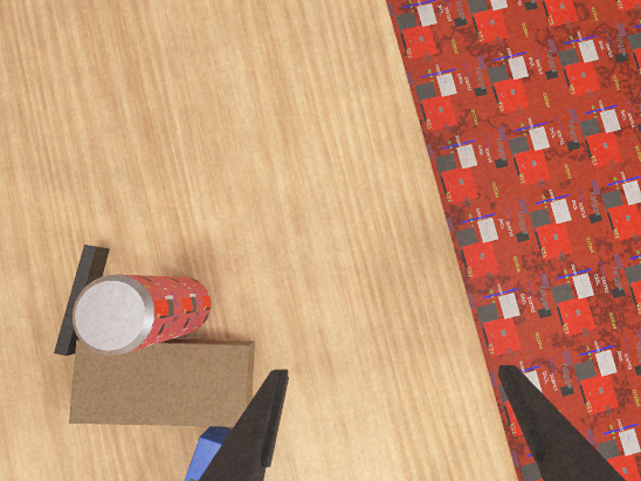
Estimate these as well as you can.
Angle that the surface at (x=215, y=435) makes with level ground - 89°
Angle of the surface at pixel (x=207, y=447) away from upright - 89°
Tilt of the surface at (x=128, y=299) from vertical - 90°
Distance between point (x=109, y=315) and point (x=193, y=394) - 13 cm
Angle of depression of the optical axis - 84°
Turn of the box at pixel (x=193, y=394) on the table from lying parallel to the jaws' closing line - 3°
